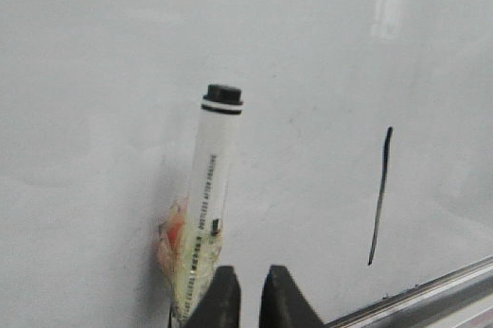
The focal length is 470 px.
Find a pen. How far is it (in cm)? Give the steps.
Location: (206, 204)
Edge pixels: (188, 201), (223, 207)
Apparent size = sqrt((223 - 188)^2 + (207 - 201)^2) = 36 px
Physical size ≈ 1.4 cm
Distance from the camera = focal length * physical size / apparent size = 470 * 1.4 / 36 = 18.3 cm
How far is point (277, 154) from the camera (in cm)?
21.7
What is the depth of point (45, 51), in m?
0.15
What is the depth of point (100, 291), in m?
0.18
